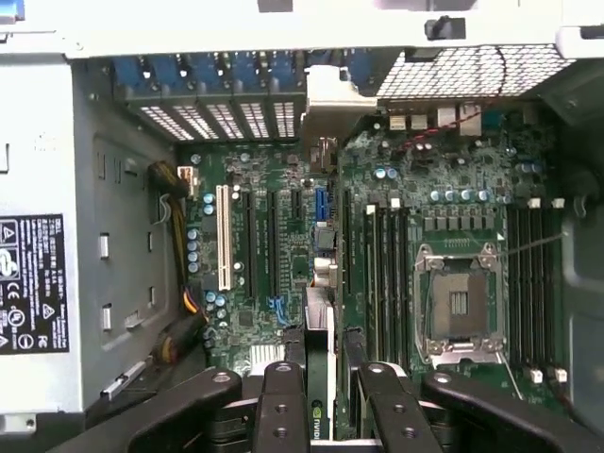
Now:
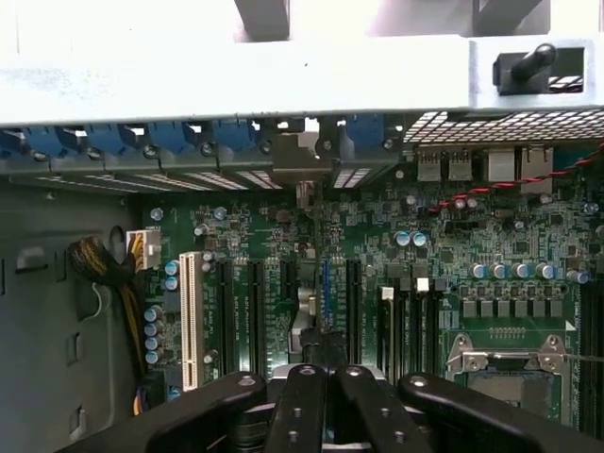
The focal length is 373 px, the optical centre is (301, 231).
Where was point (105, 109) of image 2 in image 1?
[227, 44]
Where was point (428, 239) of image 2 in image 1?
[398, 174]
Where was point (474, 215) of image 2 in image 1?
[430, 157]
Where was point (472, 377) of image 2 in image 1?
[432, 274]
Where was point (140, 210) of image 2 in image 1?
[181, 157]
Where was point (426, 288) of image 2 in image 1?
[397, 205]
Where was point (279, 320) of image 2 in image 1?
[290, 237]
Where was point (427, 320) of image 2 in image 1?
[399, 234]
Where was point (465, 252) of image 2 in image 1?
[425, 184]
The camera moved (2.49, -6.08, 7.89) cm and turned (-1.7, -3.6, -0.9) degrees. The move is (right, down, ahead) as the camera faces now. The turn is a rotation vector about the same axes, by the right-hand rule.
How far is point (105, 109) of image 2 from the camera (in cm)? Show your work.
Same point in image 1: (227, 44)
Lens distortion: small
With the camera's turn undone = (227, 44) rotated by (1.7, 3.6, 0.9) degrees = (253, 31)
Parallax in x = 253 - 105 = 148 px
Pixels from centre = 253 - 301 = -48 px
Depth = (focal length · move right - pixels from centre · move ahead) / parallax = (373 · 2.49 - (-48) · 7.89) / 148 = (928.77 - (-378.72)) / 148 = 1307.49 / 148 = 8.8 cm
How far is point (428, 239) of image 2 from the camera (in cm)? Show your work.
Same point in image 1: (398, 174)
Lens distortion: small
With the camera's turn undone = (398, 174) rotated by (1.7, 3.6, 0.9) degrees = (425, 163)
Parallax in y = 163 - 239 = -76 px
Pixels from centre = 163 - 231 = -68 px
Depth = (focal length · move down - pixels from centre · move ahead) / parallax = (373 · (-6.08) - (-68) · 7.89) / (-76) = (-2267.84 - (-536.52)) / (-76) = -1731.32 / (-76) = 22.8 cm
